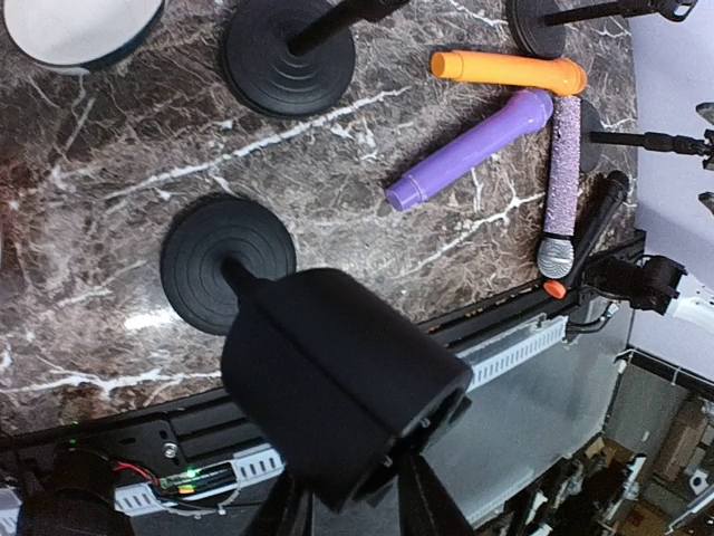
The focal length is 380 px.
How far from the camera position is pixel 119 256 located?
0.843 feet

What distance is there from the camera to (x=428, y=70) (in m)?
0.33

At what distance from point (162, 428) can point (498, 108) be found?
47.3 centimetres

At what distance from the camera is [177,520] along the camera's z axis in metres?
0.33

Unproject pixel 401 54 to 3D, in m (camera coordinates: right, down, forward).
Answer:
(0.050, -0.200, 0.316)

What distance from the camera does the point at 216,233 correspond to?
27.4cm

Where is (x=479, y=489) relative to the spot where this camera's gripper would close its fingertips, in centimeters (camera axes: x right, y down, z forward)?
(23.2, 33.8, 48.6)

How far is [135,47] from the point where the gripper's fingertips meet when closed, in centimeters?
25.6

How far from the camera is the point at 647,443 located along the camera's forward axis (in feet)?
11.41

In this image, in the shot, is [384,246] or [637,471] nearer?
[384,246]

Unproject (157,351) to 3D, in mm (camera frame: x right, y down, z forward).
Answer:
(-158, 68, 287)

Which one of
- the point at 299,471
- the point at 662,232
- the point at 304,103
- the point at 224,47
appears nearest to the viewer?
the point at 299,471

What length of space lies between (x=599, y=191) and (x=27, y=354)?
0.74 m

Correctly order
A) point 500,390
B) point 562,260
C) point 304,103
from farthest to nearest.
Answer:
point 500,390 → point 562,260 → point 304,103

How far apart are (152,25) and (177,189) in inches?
4.85

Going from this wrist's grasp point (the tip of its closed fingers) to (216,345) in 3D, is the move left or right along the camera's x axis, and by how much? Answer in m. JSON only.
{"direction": "left", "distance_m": 0.114}

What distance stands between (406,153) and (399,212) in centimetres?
5.7

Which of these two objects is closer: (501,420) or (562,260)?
(562,260)

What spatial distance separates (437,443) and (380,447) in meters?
0.46

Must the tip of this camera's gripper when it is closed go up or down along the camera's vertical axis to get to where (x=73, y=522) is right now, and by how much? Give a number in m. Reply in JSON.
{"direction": "down", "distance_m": 0.108}

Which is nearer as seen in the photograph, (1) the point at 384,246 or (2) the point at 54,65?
(2) the point at 54,65

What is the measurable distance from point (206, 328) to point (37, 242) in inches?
6.07

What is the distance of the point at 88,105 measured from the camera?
0.22 metres

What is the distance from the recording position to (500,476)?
0.60 metres

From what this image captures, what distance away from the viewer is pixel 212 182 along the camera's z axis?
276 mm

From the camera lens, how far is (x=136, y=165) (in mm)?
247

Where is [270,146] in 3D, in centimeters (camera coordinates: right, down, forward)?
(-6.1, -9.7, 28.9)
